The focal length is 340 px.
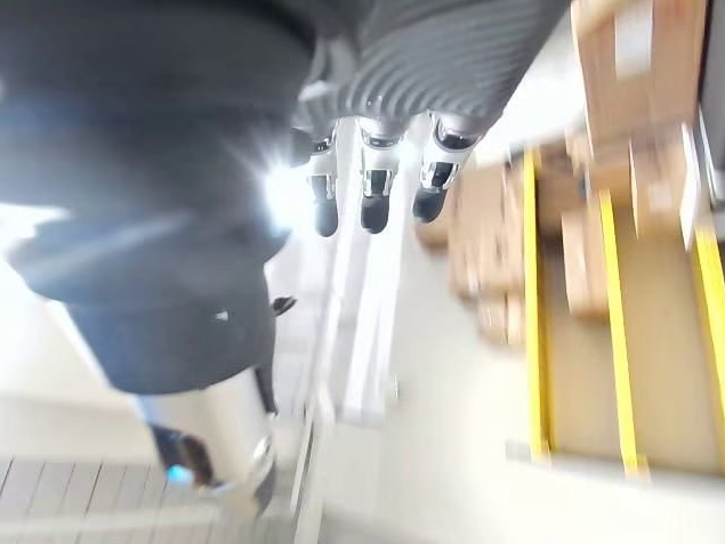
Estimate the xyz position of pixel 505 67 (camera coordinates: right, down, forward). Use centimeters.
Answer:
(3.6, -5.2, 9.0)

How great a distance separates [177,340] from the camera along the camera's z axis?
2.84 inches

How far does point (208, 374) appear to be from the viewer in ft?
0.270

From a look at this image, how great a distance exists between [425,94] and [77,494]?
1.746m

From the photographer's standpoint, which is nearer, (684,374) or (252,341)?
(252,341)

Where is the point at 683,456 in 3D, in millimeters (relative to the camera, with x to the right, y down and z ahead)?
(1159, 669, 1229)

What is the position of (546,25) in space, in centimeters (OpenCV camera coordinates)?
(3.9, -5.3, 7.6)

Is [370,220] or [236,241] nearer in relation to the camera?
[236,241]

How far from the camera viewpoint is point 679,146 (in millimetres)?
1065

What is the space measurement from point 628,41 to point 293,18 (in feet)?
3.967

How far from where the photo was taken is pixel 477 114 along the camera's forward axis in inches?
4.42

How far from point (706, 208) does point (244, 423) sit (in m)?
1.505

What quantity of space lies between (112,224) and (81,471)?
5.617ft

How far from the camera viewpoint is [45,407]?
3.845 ft

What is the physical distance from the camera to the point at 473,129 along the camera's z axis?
133 mm

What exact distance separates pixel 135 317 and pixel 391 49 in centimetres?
7.8

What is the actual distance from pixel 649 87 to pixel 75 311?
1.302 meters

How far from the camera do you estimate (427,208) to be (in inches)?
8.04

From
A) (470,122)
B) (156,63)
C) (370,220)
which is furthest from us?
(370,220)

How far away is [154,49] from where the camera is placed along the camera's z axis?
3.9 centimetres

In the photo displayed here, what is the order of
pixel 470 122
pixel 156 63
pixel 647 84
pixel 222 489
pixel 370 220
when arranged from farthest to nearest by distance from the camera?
pixel 647 84
pixel 370 220
pixel 470 122
pixel 222 489
pixel 156 63

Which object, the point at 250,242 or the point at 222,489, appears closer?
the point at 250,242

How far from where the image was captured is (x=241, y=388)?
0.087 metres
